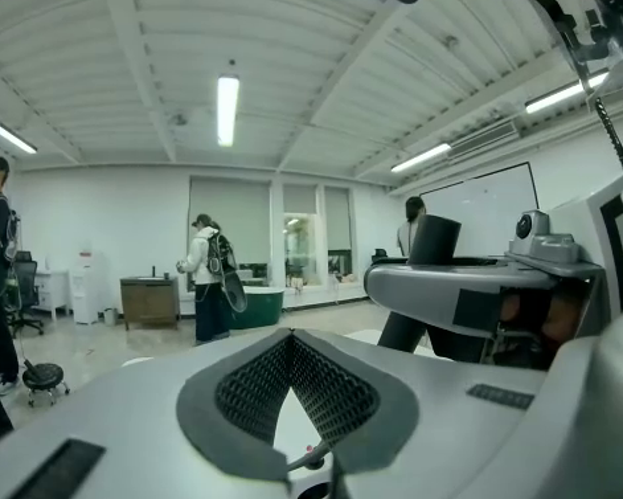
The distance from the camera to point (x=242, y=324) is 9.1 feet.
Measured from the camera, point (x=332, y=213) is 14.2 feet away.
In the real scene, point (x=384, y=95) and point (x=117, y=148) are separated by 13.5 feet, point to point.
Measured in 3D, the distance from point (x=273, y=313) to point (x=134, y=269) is 8.0 feet.
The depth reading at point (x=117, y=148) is 7.1 feet.
